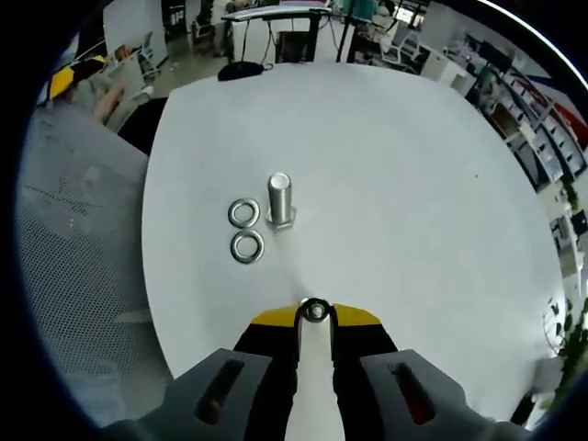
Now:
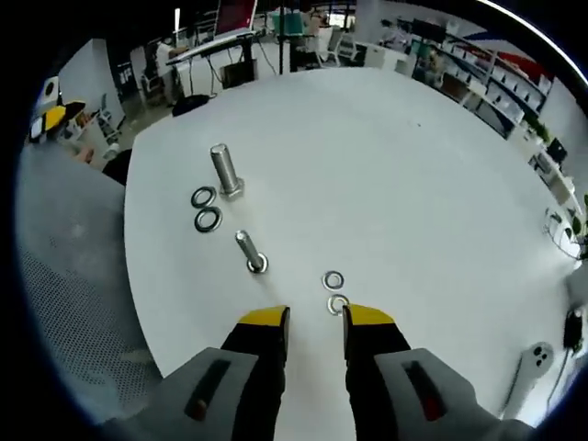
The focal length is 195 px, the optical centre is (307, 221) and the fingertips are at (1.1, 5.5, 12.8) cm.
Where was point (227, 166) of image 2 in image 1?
[285, 202]
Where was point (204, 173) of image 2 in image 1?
[247, 176]
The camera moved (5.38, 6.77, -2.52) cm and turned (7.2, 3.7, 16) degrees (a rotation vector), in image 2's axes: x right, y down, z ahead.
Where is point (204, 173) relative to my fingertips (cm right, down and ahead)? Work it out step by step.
Match in image 1: (247, 176)
Lens distortion: too large to triangulate
Depth by eye ≈ 24.5 cm
Right of the camera ≈ -14.8 cm
Down from the camera ≈ -6.9 cm
From the fingertips = (right, down, depth) - fingertips = (-14.8, -6.9, 24.5) - (1.1, 5.5, 12.8) = (-15.9, -12.4, 11.7) cm
Would the fingertips close on that exact spot? no
